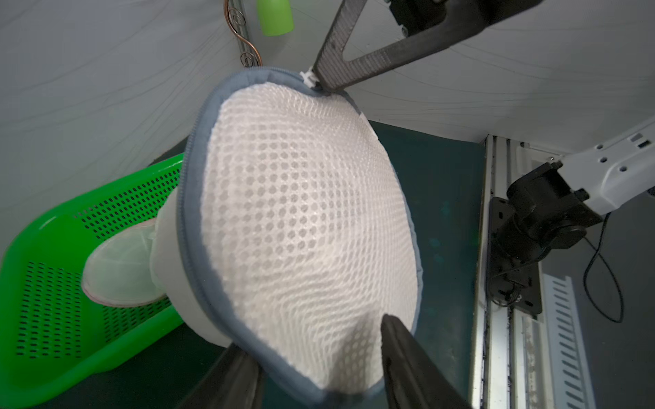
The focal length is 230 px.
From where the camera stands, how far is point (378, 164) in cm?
15.1

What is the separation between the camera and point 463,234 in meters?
0.425

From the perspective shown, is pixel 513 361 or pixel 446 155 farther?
pixel 446 155

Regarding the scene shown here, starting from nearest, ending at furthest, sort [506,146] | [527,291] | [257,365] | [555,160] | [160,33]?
[257,365] → [555,160] → [527,291] → [160,33] → [506,146]

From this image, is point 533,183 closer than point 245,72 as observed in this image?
No

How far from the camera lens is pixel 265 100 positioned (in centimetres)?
9.0

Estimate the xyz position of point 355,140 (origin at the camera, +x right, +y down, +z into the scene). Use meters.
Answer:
(0.017, -0.035, 0.135)

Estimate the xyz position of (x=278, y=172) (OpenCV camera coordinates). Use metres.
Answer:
(-0.018, -0.011, 0.084)

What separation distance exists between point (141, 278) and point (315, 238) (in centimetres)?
40.5

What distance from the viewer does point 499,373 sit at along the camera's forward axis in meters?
0.308

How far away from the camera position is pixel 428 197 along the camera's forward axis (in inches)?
18.65

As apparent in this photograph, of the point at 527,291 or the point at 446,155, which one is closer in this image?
the point at 527,291

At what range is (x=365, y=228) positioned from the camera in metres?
0.118

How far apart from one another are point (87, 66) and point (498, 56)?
2.611ft

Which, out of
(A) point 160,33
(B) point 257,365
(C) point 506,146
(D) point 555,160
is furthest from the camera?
(C) point 506,146

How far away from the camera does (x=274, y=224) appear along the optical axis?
79 millimetres

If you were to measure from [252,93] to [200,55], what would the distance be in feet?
2.257

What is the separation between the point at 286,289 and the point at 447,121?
65.8 centimetres

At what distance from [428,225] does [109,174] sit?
67.5 centimetres

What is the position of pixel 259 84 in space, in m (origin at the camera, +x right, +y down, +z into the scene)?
(-0.027, -0.045, 0.091)

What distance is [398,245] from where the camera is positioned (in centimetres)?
14.3

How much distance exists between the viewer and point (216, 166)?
68mm
